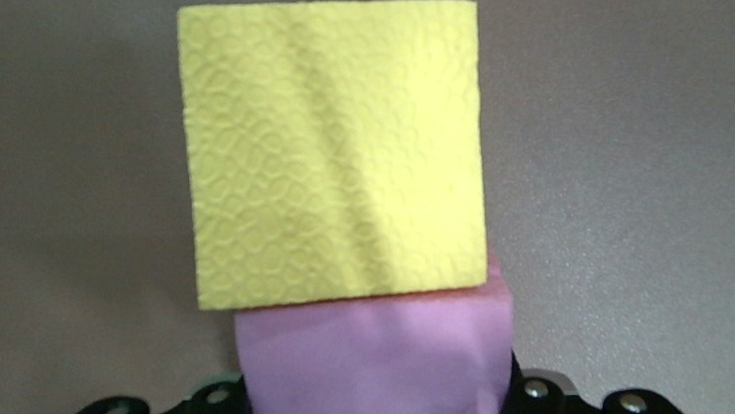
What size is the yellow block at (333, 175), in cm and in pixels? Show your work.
Physical size: about 5.8 cm
Edge pixels: (326, 3), (339, 296)
Size in the image = sqrt((339 - 326)^2 + (296 - 3)^2) = 293 px
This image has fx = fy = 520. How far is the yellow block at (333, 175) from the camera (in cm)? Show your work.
Depth = focal length * physical size / size in the image = 520 * 5.8 / 293 = 10.3 cm
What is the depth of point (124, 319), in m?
0.167
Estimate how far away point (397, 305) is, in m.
0.109
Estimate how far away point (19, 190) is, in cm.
16.3
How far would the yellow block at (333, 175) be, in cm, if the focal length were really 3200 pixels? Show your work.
Depth = focal length * physical size / size in the image = 3200 * 5.8 / 293 = 63.3 cm
